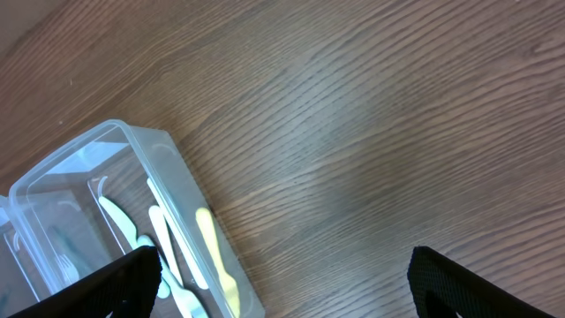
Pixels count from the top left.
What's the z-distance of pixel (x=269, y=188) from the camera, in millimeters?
About 378 mm from the camera.
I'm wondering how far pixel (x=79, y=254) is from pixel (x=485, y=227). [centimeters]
Estimated: 53.1 cm.
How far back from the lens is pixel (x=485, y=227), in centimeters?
Maybe 33.1 cm.
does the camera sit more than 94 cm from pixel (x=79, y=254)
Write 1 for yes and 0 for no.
0
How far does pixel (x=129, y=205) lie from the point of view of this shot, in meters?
That's 0.420 m.
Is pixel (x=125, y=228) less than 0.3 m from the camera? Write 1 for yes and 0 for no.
0
